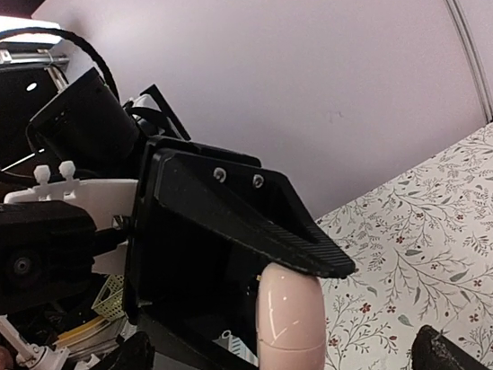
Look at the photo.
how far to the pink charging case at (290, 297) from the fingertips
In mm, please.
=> 23mm.
